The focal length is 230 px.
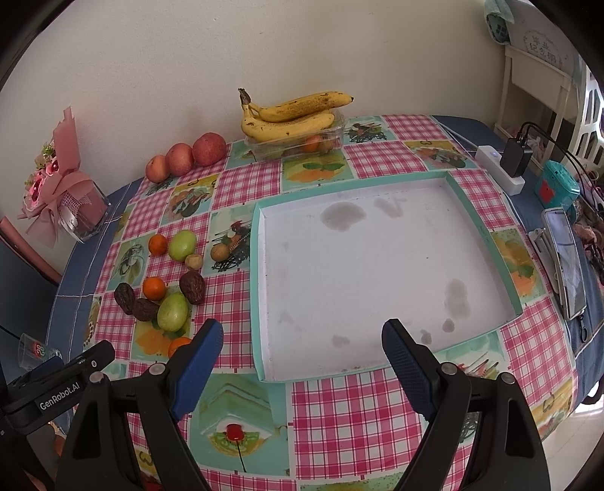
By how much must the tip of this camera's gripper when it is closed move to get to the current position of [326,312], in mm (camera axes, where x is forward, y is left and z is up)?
(111, -26, -20)

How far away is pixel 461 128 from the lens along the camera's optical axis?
1.298 ft

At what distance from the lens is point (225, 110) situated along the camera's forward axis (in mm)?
439

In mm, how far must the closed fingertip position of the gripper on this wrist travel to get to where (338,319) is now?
115

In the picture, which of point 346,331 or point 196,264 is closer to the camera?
point 346,331

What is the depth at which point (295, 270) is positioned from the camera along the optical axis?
0.275 m

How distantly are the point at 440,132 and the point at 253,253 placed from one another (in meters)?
0.477

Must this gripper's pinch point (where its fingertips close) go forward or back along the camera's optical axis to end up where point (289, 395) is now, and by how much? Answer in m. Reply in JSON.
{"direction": "forward", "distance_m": 0.073}

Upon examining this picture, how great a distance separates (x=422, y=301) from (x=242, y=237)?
0.822 feet

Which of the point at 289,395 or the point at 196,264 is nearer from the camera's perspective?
the point at 289,395

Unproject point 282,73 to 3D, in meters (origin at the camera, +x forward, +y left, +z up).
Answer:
(0.380, 0.039, 0.401)

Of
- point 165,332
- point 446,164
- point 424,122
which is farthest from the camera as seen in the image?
point 424,122

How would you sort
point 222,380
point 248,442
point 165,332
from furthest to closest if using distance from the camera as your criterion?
point 165,332 > point 222,380 > point 248,442

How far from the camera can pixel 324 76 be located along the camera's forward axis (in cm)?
39.0

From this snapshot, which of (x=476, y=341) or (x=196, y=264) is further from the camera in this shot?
(x=196, y=264)

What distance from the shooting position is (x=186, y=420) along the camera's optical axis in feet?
0.635

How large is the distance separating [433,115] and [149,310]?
28.73 inches

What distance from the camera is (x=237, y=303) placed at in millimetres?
270

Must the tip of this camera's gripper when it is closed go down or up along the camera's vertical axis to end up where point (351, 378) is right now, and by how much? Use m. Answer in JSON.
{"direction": "down", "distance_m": 0.079}

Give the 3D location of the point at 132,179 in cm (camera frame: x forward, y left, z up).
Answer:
(54.1, 51.7, 24.6)

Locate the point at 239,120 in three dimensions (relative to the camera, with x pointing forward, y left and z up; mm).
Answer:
(464, 145, 329)

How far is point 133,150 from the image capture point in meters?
0.468

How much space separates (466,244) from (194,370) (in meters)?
0.313

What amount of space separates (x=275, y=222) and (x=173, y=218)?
0.696ft

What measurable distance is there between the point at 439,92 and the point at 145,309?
0.755m

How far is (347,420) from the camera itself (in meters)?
0.177

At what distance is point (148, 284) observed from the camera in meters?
0.274
